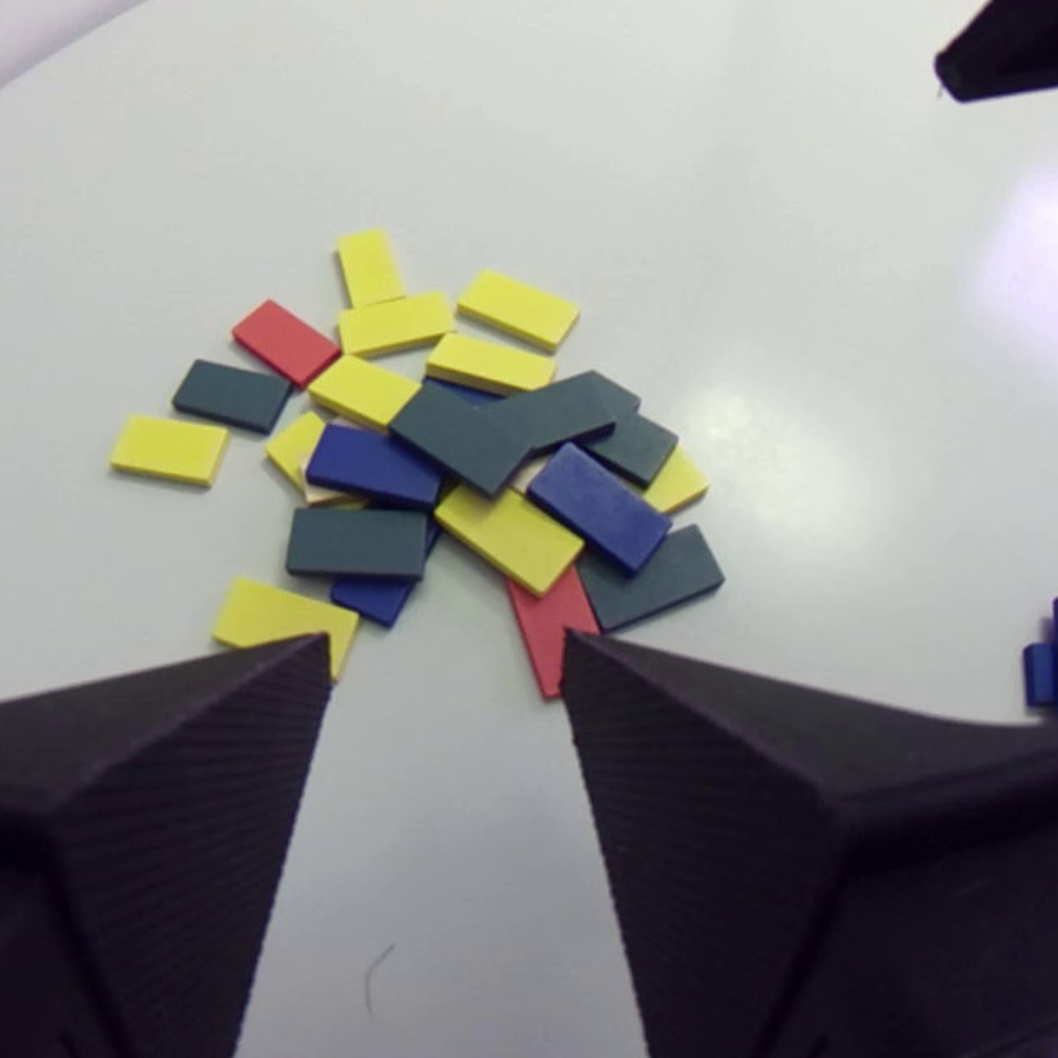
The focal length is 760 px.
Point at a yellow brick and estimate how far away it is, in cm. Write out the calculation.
Pixel: (513, 535)
Endpoints: (454, 490), (562, 571)
Size in the image = √((562 − 454)² + (571 − 490)²) = 135 px
Physical size ≈ 4.1 cm
Depth = focal length × physical size ÷ size in the image = 760 × 4.1 ÷ 135 = 23.1 cm
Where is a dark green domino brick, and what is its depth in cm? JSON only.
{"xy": [224, 393], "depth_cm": 26.9}
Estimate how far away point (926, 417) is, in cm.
24.7
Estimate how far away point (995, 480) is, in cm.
23.0
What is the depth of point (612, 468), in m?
0.237
